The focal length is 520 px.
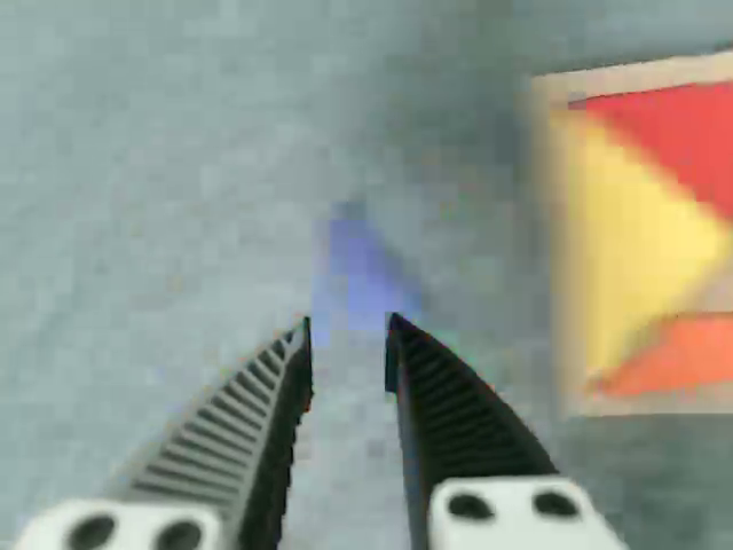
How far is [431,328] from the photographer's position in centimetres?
19.3

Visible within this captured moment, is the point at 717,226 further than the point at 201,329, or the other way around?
the point at 201,329

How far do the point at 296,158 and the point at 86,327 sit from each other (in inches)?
4.22

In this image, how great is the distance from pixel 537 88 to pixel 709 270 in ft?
0.281

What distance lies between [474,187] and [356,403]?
3.65 inches

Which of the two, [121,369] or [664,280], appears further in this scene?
[121,369]

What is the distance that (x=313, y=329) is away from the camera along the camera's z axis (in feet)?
0.647

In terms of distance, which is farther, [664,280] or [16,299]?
[16,299]

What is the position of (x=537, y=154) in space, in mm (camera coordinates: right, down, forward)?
(60, -44, 179)

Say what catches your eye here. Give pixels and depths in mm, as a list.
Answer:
- tray (619, 246): 178 mm
- blue triangle (360, 269): 191 mm

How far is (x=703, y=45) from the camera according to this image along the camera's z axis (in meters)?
0.169

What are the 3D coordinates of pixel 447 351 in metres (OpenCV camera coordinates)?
(0.019, 0.016, 0.116)

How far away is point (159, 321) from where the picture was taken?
0.202 meters

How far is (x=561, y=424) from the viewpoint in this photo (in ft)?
0.640

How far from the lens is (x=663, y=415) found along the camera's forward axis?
19.1 centimetres

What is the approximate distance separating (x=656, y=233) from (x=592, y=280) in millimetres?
26

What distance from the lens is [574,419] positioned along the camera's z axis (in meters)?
0.194

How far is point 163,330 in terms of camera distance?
0.203 metres
